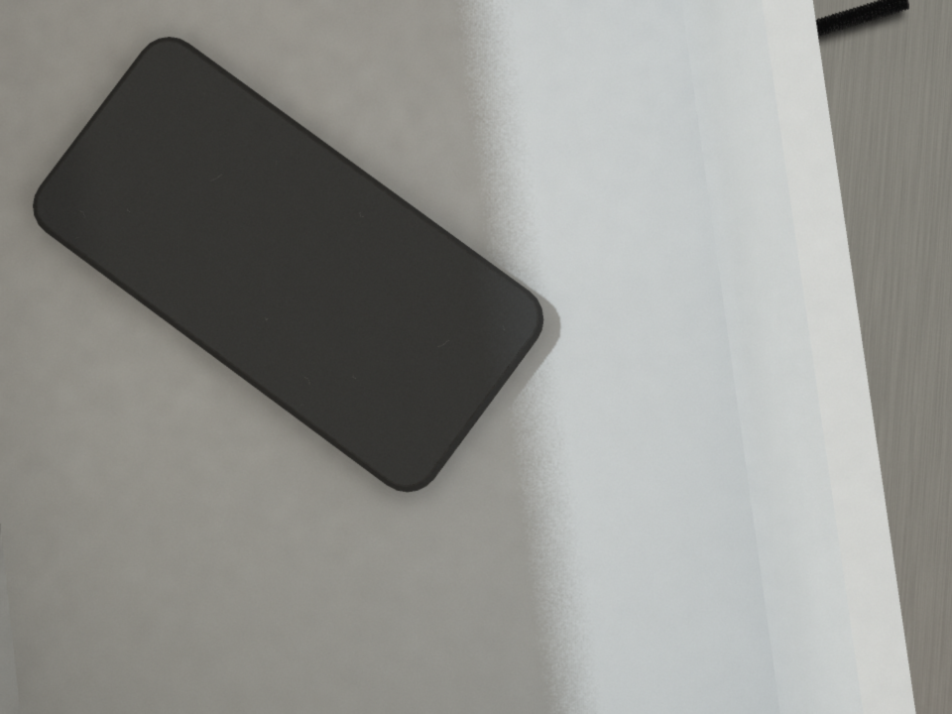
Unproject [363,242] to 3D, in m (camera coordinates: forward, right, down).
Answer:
(0.725, -0.036, -0.036)

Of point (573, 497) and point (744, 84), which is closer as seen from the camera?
point (744, 84)

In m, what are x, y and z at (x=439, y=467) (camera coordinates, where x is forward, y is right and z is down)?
(0.719, -0.011, 0.035)

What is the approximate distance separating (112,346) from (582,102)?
17.0cm

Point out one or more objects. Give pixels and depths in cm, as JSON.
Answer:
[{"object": "phone", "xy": [289, 264], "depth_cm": 72.6}]

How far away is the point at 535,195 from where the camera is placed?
2.404 ft

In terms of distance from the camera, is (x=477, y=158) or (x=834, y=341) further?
(x=477, y=158)

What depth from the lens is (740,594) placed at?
0.718 meters

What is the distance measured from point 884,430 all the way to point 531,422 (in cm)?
11.2

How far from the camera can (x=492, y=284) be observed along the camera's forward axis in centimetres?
72.2

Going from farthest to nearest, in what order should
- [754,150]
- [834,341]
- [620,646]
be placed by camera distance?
1. [620,646]
2. [754,150]
3. [834,341]

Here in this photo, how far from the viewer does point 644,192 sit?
0.732 metres

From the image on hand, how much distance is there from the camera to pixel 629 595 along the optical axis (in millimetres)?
720

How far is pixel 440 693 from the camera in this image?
2.359 feet

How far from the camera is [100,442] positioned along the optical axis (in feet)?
2.398

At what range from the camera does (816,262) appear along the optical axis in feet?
1.672

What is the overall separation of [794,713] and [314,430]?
0.174m

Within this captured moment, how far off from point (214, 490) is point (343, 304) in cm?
7.2
